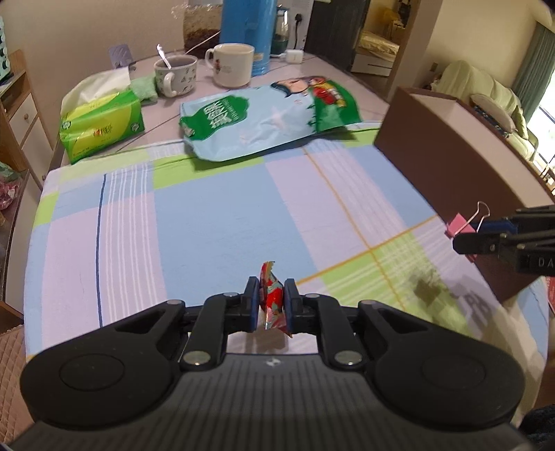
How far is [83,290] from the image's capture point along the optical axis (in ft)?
0.652

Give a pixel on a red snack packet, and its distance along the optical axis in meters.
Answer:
(272, 295), 0.135 meters

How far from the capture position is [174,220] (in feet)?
0.869

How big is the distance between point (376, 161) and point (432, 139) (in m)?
0.102

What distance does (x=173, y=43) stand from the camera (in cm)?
83.8

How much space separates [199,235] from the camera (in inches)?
10.17

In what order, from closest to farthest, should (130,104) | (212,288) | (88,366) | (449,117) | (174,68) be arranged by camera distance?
(88,366) → (212,288) → (130,104) → (174,68) → (449,117)

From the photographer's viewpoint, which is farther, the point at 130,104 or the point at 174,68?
the point at 174,68

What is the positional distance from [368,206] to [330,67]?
580 millimetres

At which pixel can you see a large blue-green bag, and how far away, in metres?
[264,118], 0.346 metres

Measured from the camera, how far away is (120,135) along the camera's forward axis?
32.7 centimetres

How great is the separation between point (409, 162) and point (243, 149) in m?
0.250

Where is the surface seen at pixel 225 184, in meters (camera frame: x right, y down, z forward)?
(-0.056, -0.044, 0.306)

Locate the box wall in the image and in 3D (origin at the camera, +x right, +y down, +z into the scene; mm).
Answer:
[447,139], at (235, -110, 277)

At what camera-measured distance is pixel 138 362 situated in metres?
0.053

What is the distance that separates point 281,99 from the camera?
1.173ft

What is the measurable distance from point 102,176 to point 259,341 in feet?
0.935

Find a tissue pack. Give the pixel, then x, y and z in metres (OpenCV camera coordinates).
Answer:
[101, 128], at (-0.251, -0.134, 0.299)

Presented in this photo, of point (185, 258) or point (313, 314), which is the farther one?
point (185, 258)

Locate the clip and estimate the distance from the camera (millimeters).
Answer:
[461, 226], 184 millimeters

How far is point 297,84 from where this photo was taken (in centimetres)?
37.3

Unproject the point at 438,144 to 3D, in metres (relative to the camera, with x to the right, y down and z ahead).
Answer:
(0.229, -0.106, 0.294)
